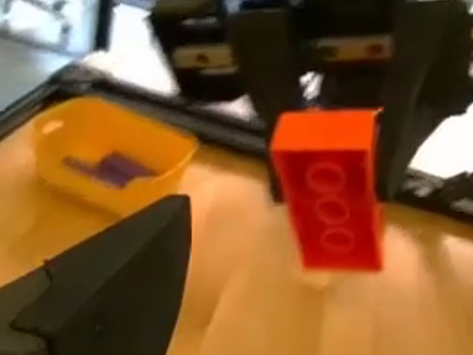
The real-world width of the block is close to 3.3 centimetres.
The distance from the camera to the block is 20.5 centimetres.
